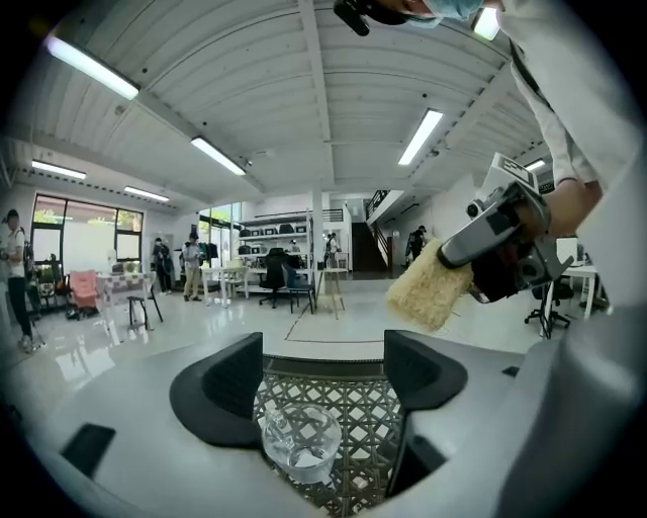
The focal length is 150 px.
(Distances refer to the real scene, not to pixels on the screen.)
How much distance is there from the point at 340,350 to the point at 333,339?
9.28 inches

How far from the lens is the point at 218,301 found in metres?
2.908

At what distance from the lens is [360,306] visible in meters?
2.677

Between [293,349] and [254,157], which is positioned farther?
[254,157]

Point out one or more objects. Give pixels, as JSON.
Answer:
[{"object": "cup", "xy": [300, 442]}]

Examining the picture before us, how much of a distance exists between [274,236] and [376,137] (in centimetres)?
280.8

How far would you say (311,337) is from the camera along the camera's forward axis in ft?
5.417

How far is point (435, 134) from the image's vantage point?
1775 millimetres

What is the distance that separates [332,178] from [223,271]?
302.2 cm

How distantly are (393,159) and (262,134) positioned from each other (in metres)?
2.531

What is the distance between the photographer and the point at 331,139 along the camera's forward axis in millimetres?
2196

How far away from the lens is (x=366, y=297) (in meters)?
3.147

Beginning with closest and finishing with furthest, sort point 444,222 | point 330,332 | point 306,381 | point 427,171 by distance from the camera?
point 306,381
point 330,332
point 427,171
point 444,222

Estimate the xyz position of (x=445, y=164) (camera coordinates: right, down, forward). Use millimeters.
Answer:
(2613, -2051, 2509)

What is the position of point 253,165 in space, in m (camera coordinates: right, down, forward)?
(-1.508, -1.952, 2.746)

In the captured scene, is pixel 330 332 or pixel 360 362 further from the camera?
pixel 330 332

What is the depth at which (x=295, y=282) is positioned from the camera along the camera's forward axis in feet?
9.104

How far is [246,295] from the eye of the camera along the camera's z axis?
322.5 centimetres
